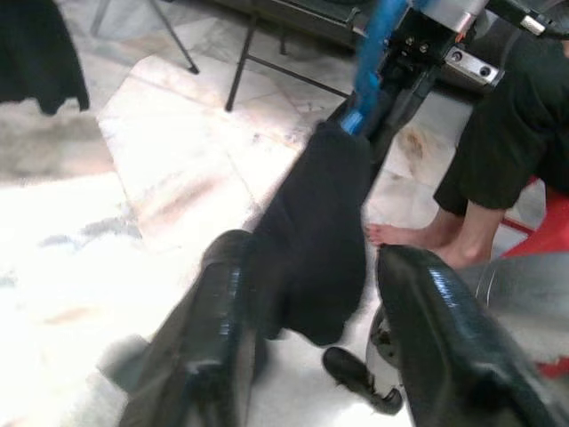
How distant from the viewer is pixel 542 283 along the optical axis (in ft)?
1.004

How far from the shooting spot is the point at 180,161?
3.429 feet

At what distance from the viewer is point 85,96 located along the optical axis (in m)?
0.905

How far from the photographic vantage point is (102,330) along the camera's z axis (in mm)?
775

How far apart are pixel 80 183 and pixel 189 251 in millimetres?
355

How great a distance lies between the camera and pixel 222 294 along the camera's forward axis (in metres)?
0.067

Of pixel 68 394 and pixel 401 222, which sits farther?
pixel 401 222

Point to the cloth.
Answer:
(311, 239)

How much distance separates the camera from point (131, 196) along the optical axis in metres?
0.958

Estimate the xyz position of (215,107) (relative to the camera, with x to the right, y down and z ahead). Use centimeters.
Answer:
(-24.5, -36.0, 118.8)

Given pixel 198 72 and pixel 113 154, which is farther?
pixel 198 72

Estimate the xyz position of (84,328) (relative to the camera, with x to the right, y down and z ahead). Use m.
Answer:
(-0.442, 0.241, 0.771)

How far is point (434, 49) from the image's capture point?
0.770 feet

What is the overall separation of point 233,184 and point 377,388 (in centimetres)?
63.4

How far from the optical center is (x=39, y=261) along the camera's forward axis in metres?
0.827

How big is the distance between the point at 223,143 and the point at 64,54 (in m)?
0.454

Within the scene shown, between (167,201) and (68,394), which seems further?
(167,201)

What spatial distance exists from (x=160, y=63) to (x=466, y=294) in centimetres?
140.1
